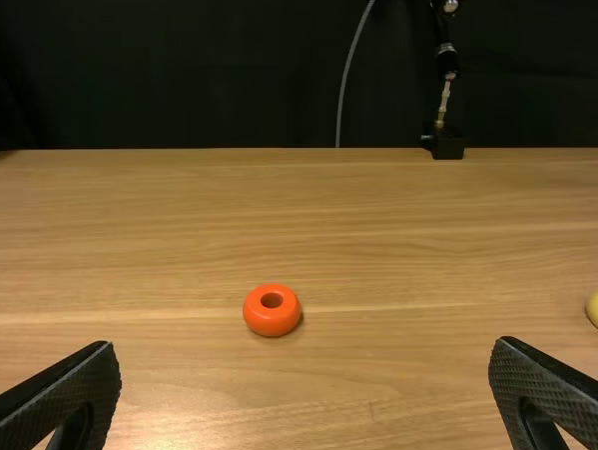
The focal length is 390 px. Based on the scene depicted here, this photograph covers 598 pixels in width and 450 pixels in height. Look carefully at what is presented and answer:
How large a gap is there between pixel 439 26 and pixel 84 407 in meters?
0.67

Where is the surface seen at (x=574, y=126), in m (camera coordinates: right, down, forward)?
(0.522, -0.187, 0.733)

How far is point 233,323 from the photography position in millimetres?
300

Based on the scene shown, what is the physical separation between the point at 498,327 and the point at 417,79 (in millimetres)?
486

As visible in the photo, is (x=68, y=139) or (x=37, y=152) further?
(x=68, y=139)

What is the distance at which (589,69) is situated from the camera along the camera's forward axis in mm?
682

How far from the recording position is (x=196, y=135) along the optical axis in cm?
68.5

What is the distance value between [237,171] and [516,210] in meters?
0.36

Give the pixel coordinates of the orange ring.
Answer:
(271, 310)

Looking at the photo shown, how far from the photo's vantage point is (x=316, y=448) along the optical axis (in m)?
0.22

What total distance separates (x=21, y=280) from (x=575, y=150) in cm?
78.3

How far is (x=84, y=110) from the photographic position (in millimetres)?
654

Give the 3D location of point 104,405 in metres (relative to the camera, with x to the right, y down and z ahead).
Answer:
(-0.038, 0.035, 0.075)

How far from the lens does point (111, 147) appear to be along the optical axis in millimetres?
688

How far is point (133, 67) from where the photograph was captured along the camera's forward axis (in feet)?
2.04

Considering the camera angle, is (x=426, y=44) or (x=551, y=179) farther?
(x=426, y=44)

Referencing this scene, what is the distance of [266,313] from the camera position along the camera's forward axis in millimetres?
282

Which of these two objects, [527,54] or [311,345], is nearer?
[311,345]
